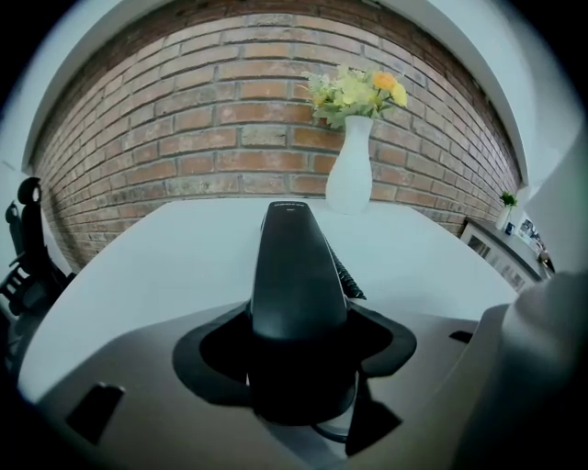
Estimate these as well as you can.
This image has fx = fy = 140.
camera-to-surface at (181, 307) distance (inches) = 4.7
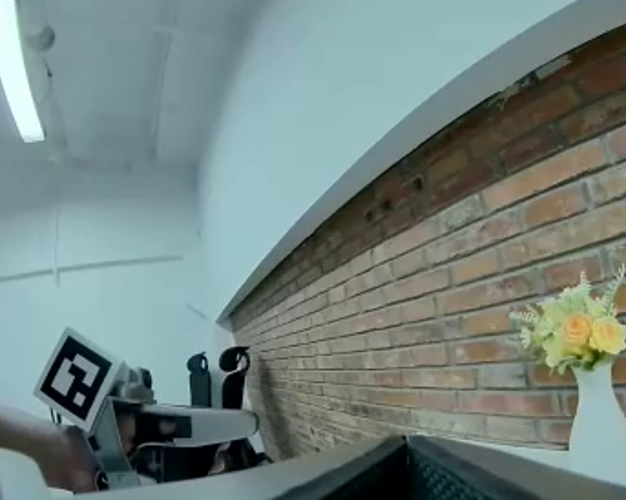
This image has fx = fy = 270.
camera-to-surface at (373, 477) distance (inches) = 2.9
